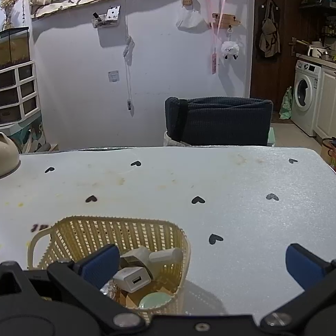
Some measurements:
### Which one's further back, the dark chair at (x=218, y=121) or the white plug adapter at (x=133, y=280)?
The dark chair.

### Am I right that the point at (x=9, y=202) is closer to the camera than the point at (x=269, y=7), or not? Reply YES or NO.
YES.

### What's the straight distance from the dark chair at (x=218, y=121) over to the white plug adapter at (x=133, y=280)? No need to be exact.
66 centimetres.

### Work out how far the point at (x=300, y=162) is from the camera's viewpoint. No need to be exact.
63 centimetres.

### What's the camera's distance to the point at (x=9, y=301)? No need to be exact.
6 centimetres.

